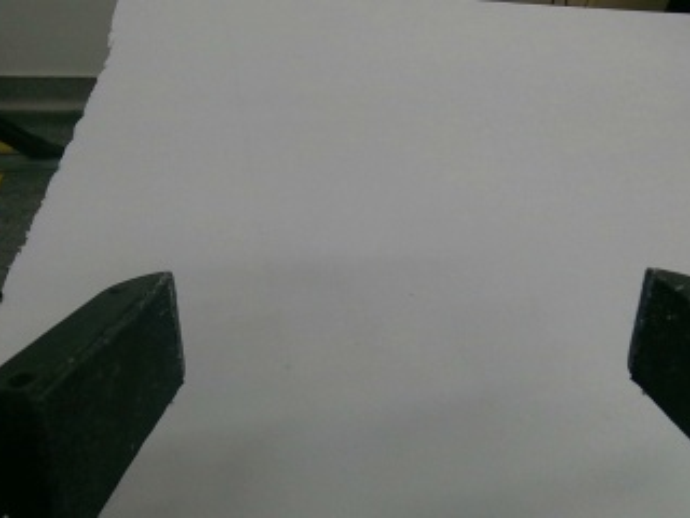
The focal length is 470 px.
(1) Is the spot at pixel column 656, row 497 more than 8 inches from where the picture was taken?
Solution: no
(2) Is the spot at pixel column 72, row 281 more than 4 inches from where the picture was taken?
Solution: yes
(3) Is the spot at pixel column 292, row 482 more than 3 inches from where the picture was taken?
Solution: yes
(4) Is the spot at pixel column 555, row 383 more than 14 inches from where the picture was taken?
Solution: no
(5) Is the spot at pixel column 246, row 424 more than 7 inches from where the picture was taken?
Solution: no
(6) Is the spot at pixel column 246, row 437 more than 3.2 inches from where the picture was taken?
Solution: yes
